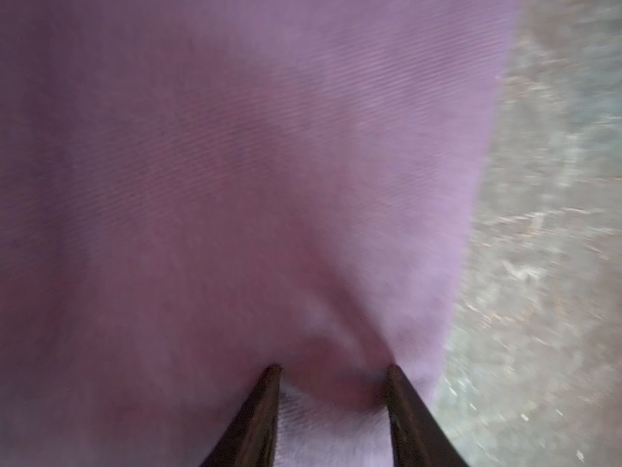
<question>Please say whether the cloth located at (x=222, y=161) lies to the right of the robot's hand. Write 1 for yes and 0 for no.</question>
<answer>0</answer>
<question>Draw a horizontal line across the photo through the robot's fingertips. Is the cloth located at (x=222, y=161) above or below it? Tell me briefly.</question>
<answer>The cloth located at (x=222, y=161) appears above the robot's fingertips in the photo.</answer>
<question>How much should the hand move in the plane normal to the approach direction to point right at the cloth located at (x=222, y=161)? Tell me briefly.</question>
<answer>You'd move 3.7 centimetres to the left and 6.8 centimetres up.</answer>
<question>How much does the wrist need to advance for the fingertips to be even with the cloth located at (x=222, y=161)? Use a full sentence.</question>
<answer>In the gripper's forward direction, the gap from the tips to the cloth located at (x=222, y=161) measures 2.5 centimetres.</answer>
